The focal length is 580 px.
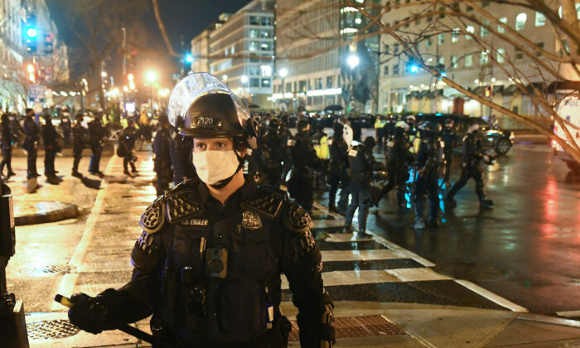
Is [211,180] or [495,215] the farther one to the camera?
[495,215]

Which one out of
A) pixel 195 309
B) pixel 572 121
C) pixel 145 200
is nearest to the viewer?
pixel 195 309

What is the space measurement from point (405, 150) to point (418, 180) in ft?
5.08

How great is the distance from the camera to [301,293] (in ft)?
9.52

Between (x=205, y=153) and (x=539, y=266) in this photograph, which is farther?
(x=539, y=266)

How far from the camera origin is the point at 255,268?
8.96ft

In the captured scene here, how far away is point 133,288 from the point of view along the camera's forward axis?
2.86m

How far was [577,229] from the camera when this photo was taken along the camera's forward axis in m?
11.3

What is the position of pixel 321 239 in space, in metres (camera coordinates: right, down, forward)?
(0.55, 1.17, 10.33)

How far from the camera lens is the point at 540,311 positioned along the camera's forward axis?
682 centimetres

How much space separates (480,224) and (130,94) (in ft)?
160

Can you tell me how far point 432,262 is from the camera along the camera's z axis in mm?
9008

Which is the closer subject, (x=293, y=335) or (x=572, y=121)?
(x=293, y=335)

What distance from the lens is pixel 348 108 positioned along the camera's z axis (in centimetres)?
5388

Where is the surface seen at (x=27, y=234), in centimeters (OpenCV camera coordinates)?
(-466, 108, 1032)

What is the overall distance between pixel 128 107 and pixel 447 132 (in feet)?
108

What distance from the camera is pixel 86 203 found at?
13.8 m

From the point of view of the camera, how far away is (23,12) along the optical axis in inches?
2035

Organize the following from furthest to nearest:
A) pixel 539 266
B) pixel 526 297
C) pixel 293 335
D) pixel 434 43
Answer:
pixel 434 43 → pixel 539 266 → pixel 526 297 → pixel 293 335

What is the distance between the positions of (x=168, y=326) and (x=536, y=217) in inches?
447

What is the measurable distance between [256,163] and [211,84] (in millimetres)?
9057

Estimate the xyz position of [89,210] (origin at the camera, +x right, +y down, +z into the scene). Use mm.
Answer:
(-4457, 803, 12938)

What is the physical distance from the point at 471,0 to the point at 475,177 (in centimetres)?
1010
